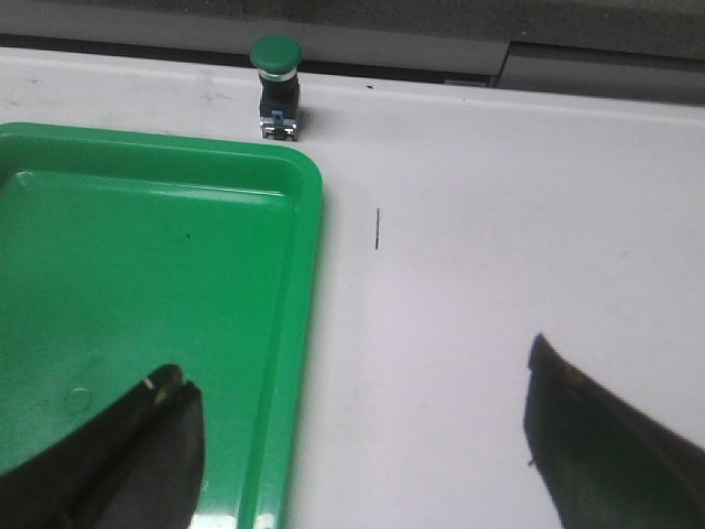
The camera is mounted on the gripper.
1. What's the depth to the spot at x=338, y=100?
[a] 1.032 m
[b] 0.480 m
b
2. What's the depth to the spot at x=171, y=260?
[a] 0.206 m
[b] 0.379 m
b
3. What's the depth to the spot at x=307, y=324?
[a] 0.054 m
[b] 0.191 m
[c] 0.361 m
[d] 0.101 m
c
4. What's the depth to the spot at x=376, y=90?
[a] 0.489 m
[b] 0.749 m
a
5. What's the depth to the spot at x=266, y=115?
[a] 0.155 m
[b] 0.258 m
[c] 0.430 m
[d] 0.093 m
c
